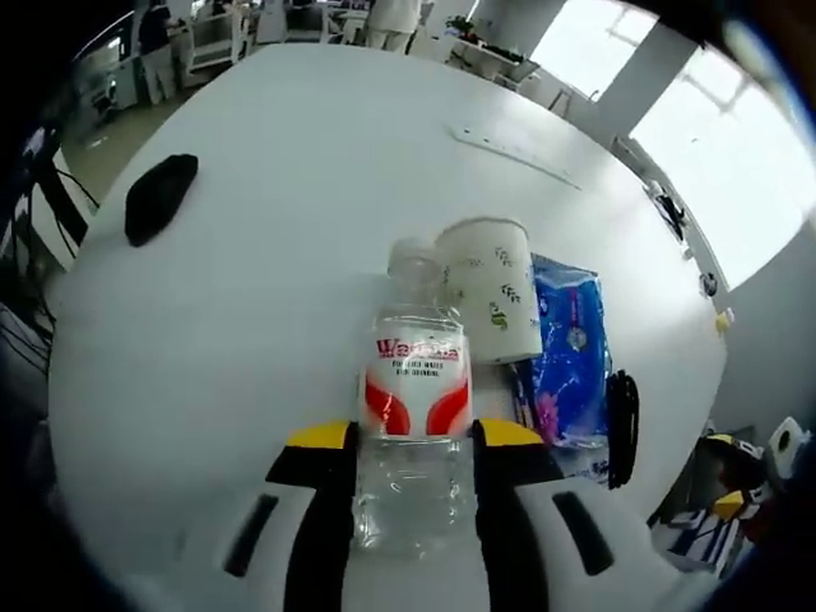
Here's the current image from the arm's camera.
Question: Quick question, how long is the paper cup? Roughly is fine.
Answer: I make the paper cup about 8cm.

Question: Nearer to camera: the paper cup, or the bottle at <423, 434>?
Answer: I'd say the bottle.

